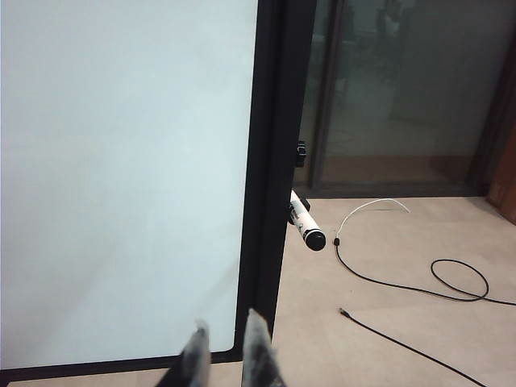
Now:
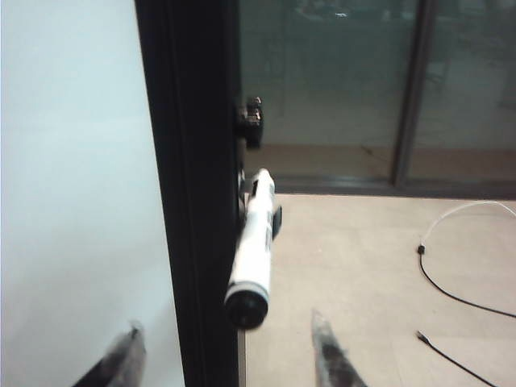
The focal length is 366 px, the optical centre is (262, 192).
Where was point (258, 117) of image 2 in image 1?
[302, 150]
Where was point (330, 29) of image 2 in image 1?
hidden
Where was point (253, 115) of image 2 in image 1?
[300, 150]
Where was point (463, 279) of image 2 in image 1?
[370, 263]
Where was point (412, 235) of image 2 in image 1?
[328, 229]
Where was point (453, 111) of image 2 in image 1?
[355, 123]
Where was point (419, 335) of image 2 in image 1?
[342, 311]
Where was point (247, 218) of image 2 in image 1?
[290, 204]
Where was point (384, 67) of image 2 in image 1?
hidden
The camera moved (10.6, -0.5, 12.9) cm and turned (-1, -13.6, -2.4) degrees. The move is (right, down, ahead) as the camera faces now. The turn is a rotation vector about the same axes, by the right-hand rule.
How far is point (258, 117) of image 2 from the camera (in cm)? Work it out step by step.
Same point in image 1: (302, 150)
Lens distortion: small
Without the rotation = (302, 150) rotated by (1, 13.6, 2.4) degrees = (396, 145)
Disparity in x = 396 − 258 = 138 px
Pixels from centre = 396 − 262 = 134 px
Depth = (focal length × move right − pixels from centre × move ahead) ÷ disparity = (366 × 10.6 − 134 × 12.9) ÷ 138 = (3879.6 − 1728.6) ÷ 138 = 2151 ÷ 138 = 15.6 cm
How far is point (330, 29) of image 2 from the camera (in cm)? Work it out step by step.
Same point in image 1: hidden, so can't triangulate
Estimated depth ≈ 159.8 cm
